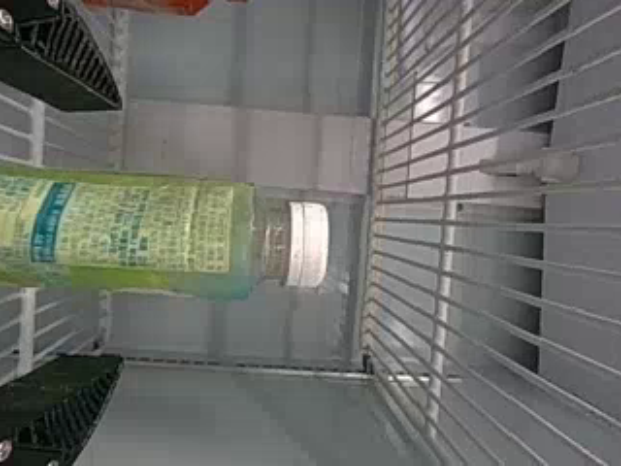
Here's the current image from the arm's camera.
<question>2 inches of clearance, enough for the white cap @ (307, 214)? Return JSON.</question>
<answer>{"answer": true}</answer>
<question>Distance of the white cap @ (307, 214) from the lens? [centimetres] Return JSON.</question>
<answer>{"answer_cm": 19.0}</answer>
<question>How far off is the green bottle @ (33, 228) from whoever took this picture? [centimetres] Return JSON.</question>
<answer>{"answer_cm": 16.8}</answer>
